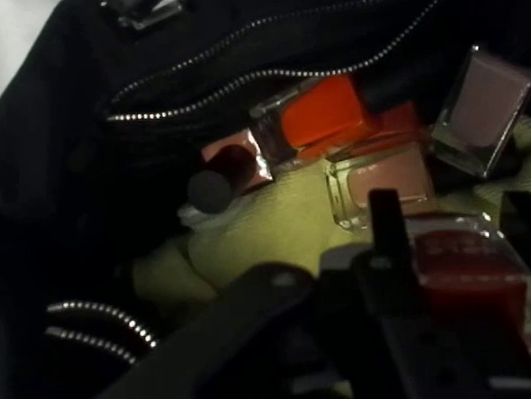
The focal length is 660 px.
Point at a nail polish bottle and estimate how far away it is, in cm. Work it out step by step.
Location: (496, 85)
Edge pixels: (456, 166), (506, 61)
Apparent span = √((506 − 456)² + (166 − 61)²) = 116 px
True span ≈ 4.5 cm
Depth = focal length × true span / apparent span = 660 × 4.5 / 116 = 25.6 cm
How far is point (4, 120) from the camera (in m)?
0.188
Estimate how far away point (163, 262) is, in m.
0.307
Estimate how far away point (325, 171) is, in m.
0.285
